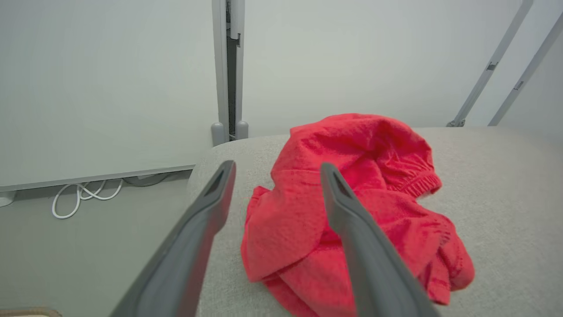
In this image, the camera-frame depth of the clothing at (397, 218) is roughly 15 cm.
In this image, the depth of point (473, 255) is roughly 25 cm.
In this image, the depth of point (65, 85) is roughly 49 cm.
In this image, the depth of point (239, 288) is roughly 21 cm.
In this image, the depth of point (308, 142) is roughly 15 cm.
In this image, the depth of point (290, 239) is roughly 15 cm.
